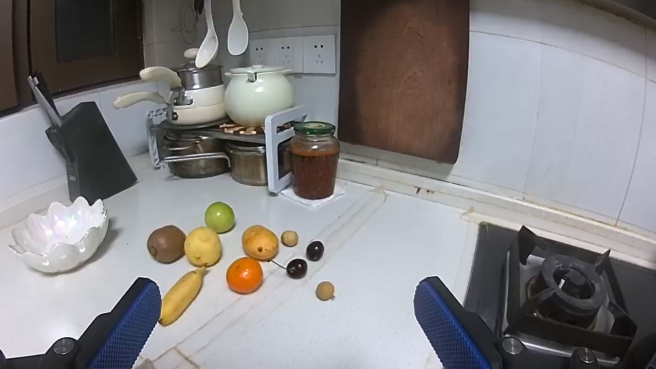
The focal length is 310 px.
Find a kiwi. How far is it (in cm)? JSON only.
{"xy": [165, 243], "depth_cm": 42.9}
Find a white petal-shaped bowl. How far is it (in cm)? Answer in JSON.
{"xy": [40, 243], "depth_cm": 43.4}
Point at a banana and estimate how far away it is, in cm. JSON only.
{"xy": [185, 288], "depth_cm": 36.2}
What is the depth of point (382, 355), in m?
0.28
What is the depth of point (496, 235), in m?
0.46
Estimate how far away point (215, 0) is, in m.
0.67
